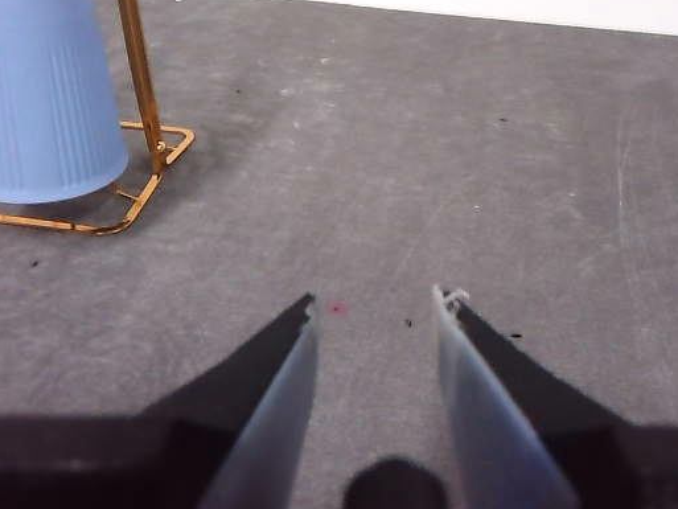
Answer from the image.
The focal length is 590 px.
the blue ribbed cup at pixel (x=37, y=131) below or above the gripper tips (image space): above
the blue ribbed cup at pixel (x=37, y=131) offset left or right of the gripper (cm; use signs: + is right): -16.0
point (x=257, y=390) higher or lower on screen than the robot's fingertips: lower
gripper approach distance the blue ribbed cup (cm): 15.2
